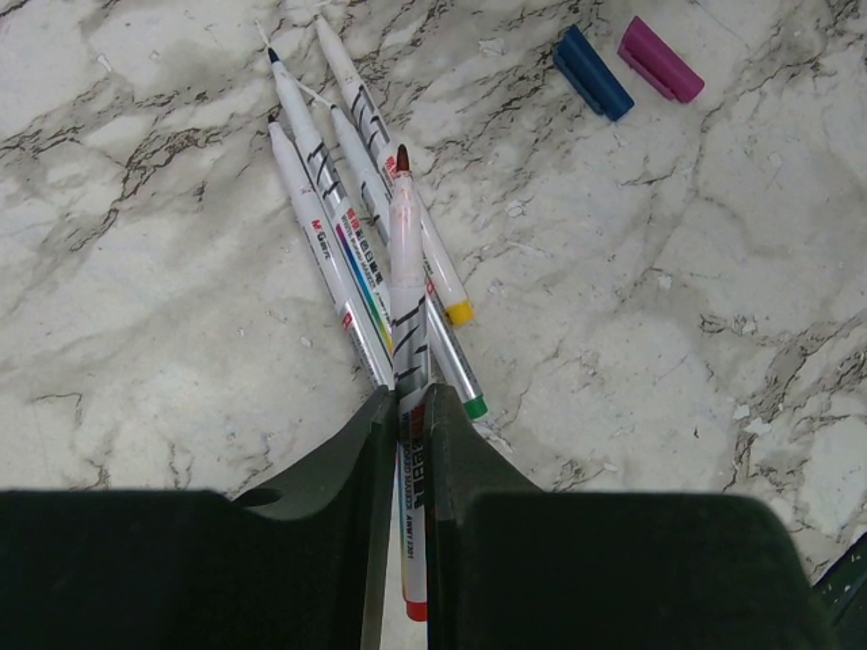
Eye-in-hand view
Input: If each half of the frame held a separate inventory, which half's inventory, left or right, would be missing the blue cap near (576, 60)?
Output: left
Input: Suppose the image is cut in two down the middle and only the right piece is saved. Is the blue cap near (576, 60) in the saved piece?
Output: yes
